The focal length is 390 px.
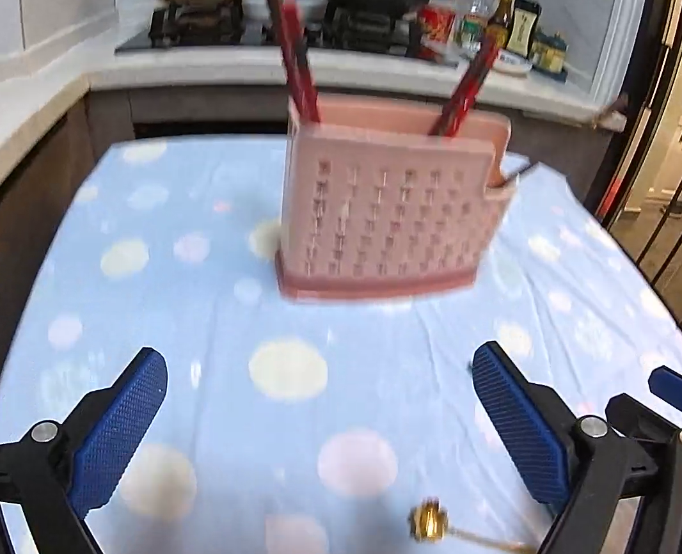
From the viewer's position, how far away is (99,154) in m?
0.667

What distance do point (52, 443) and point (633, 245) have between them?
8.689ft

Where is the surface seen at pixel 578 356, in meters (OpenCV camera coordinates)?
(0.217, 0.077, 0.311)

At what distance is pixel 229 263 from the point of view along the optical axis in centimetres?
33.0

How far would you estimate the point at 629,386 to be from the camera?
0.949ft

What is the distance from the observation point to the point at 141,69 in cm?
56.2

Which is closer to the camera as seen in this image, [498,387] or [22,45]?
[498,387]

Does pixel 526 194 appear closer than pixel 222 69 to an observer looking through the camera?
Yes

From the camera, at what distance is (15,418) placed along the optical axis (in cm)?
18.7

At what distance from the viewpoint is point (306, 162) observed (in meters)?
0.234

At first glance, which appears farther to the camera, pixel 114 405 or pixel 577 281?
pixel 577 281

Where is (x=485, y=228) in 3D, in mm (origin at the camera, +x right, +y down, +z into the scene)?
(121, -38, 311)

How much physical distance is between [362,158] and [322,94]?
0.519 metres

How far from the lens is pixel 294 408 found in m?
0.247

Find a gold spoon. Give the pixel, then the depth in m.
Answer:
[434, 519], 0.196 m

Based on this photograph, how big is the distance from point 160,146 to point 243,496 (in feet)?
1.368

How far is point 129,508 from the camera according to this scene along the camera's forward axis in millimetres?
176

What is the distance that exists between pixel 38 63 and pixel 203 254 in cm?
63.4
